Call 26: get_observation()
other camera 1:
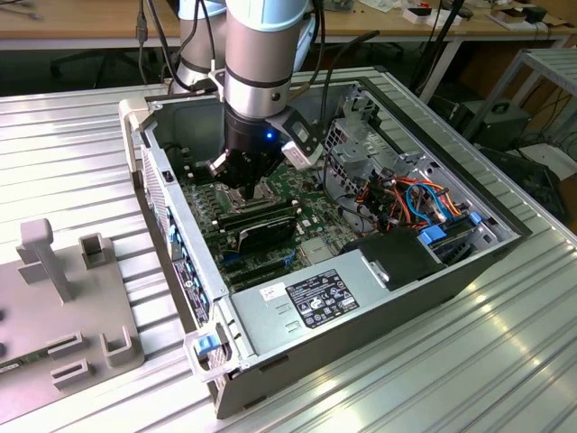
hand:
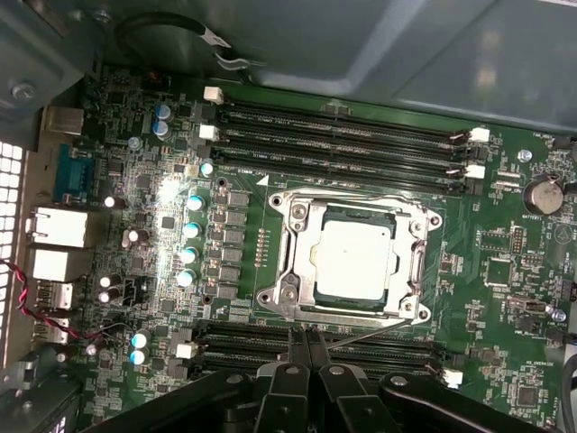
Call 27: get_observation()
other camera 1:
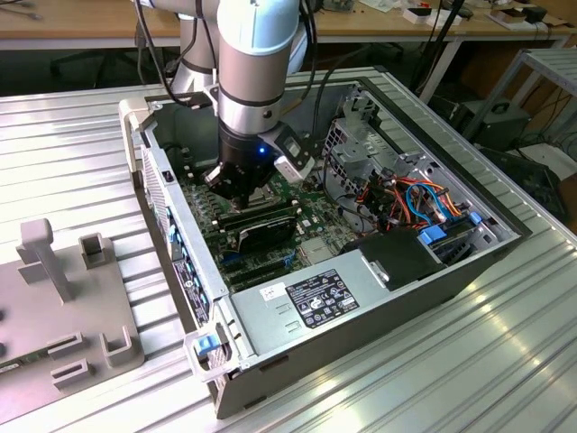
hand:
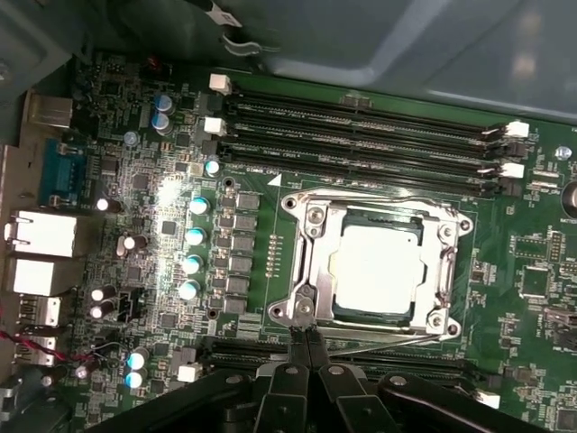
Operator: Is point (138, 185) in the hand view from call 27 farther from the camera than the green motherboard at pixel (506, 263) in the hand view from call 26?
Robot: Nope
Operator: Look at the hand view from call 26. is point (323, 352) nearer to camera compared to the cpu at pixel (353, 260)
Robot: Yep
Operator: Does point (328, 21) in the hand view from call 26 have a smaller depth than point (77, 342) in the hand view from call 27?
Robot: Yep
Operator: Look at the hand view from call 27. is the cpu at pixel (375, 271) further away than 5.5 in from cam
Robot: Yep
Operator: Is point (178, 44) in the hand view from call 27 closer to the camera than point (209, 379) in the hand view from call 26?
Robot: Nope
